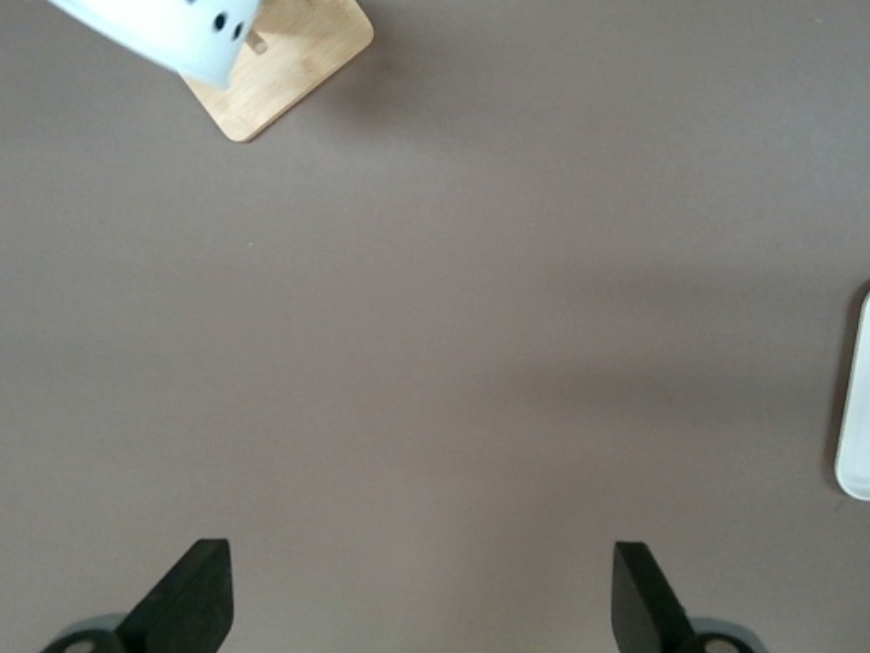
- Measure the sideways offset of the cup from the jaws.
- 4.7 inches to the left
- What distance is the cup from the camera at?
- 11.4 inches
